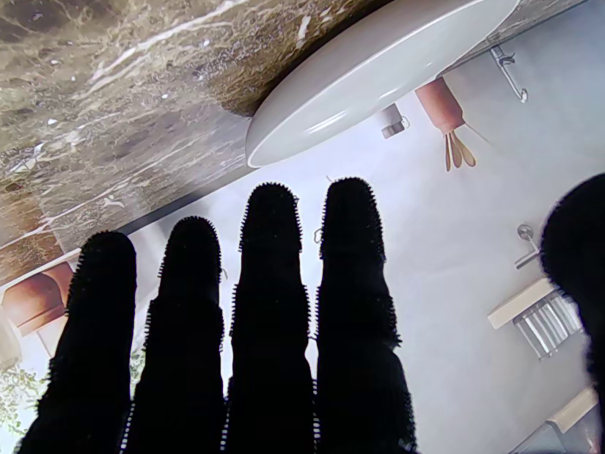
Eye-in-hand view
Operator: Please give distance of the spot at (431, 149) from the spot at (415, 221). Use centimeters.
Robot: 14.7 centimeters
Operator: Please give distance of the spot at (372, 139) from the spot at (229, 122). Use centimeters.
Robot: 46.0 centimeters
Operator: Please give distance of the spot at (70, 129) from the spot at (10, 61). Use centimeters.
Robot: 7.1 centimeters
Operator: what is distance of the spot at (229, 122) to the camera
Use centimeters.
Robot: 34.9 centimeters
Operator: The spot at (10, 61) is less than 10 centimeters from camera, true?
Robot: No
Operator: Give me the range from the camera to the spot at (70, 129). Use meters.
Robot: 0.209 meters
